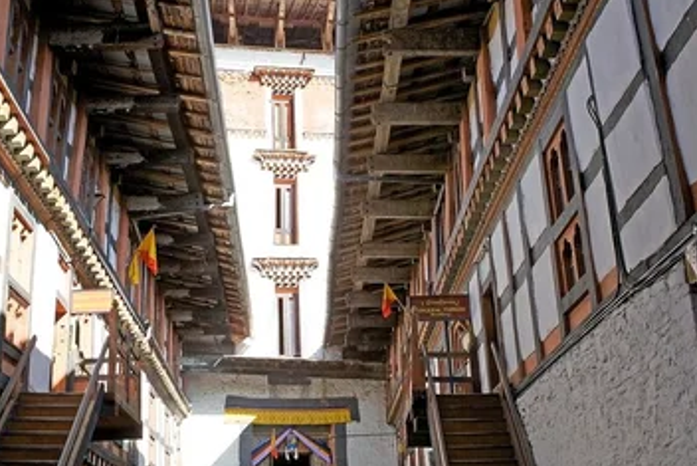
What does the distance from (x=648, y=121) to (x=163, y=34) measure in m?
7.16

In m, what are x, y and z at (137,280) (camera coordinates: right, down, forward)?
(-4.31, 0.97, 17.26)

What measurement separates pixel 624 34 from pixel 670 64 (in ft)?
2.91

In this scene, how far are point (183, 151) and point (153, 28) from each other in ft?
11.3

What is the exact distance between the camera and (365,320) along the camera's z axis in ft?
71.5

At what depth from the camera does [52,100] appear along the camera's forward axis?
40.0 feet

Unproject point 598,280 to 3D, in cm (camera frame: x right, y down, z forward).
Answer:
(232, 45, 815)

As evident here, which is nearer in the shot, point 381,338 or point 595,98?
point 595,98

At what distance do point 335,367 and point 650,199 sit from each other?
17.6m

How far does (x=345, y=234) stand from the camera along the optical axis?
18.1 m

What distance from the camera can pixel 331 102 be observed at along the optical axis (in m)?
27.9

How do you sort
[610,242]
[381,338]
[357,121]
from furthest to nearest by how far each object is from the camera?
[381,338]
[357,121]
[610,242]

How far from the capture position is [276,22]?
28498 mm

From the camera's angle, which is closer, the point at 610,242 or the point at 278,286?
the point at 610,242

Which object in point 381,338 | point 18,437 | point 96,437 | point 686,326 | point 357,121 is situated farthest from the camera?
point 381,338

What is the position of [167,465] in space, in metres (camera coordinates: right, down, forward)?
(-4.41, 5.63, 20.44)

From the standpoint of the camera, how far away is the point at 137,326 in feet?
53.5

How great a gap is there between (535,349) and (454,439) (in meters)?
1.65

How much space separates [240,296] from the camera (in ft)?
69.3

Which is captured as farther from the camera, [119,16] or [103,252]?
[103,252]

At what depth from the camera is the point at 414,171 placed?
49.9 ft

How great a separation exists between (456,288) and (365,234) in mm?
3249

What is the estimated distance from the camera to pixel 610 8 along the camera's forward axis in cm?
780
